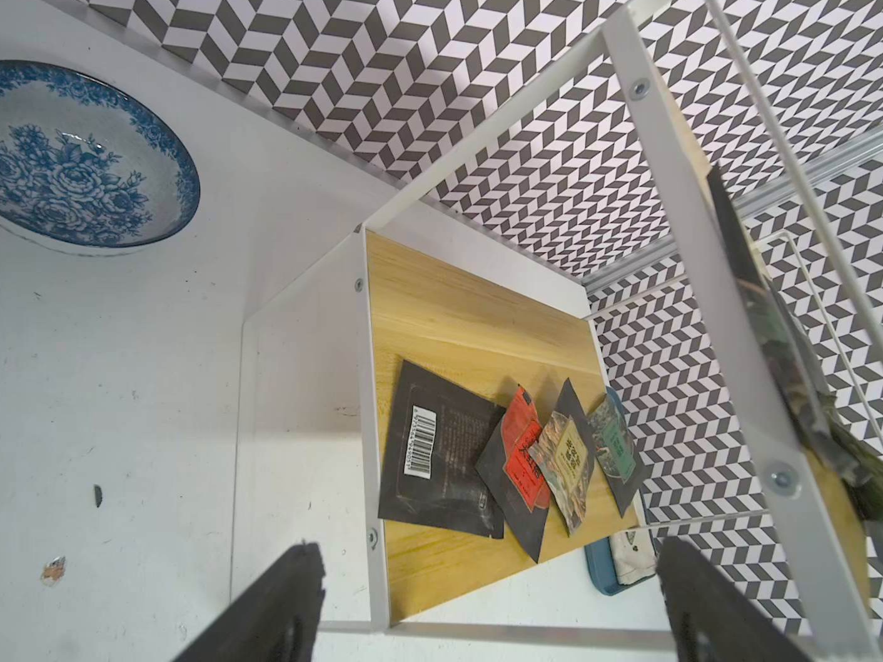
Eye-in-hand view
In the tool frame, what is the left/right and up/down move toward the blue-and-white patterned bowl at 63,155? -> left: 26.7 centimetres, then up: 4.9 centimetres
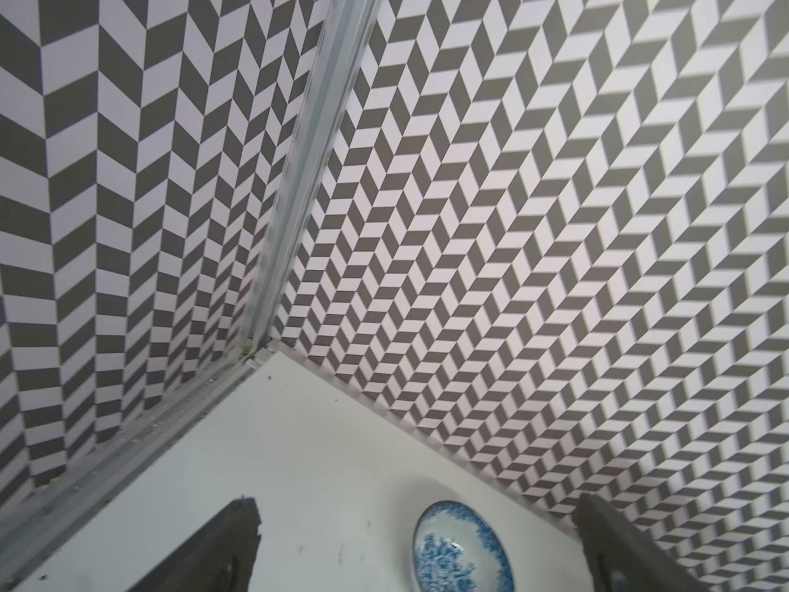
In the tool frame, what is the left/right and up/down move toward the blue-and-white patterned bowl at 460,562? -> right: 7.2 centimetres, then down: 31.6 centimetres
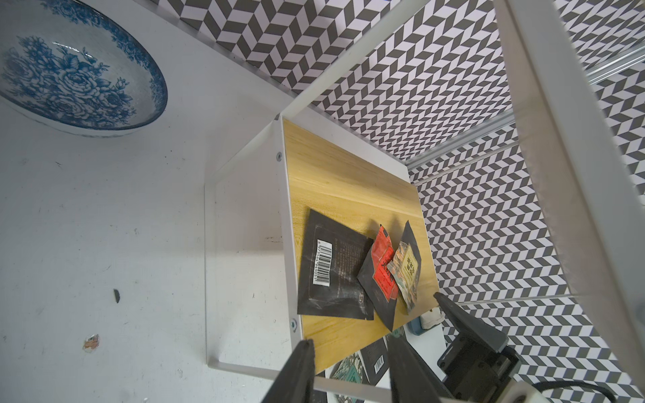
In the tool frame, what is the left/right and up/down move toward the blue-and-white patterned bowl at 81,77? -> left: 24.5 centimetres, then up: 10.0 centimetres
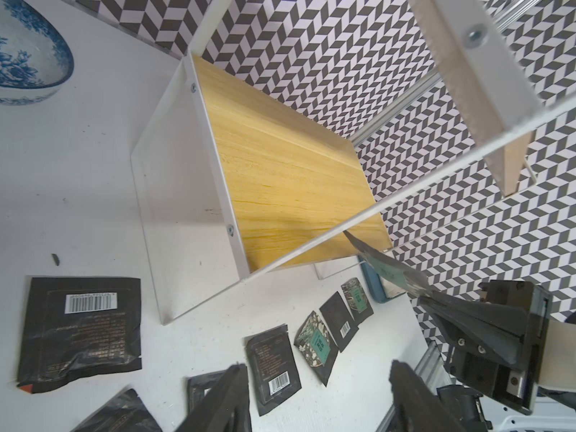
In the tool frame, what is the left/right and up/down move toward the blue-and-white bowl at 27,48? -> left: 28.1 centimetres, then up: 13.0 centimetres
